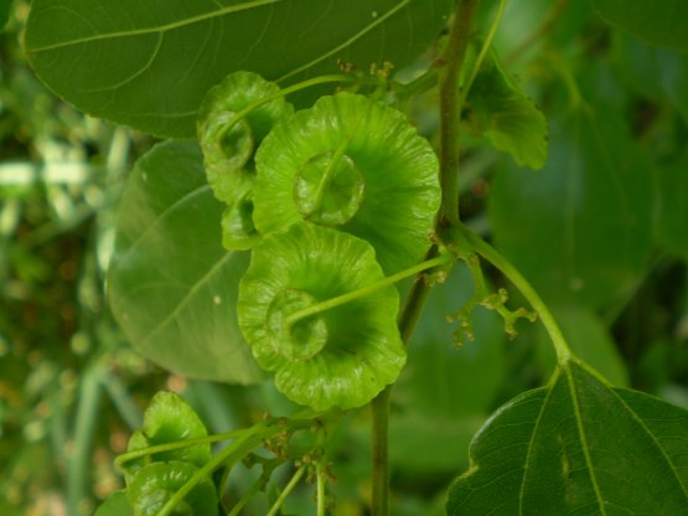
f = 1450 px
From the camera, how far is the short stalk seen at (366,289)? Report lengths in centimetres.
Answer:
15.5 cm
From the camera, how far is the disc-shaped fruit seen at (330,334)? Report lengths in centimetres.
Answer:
15.8 cm
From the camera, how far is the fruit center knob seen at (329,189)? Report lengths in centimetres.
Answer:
15.9 cm
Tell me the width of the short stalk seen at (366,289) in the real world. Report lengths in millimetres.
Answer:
1 mm
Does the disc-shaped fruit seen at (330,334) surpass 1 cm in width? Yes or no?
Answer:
yes
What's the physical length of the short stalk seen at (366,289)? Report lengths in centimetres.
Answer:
1.9 cm
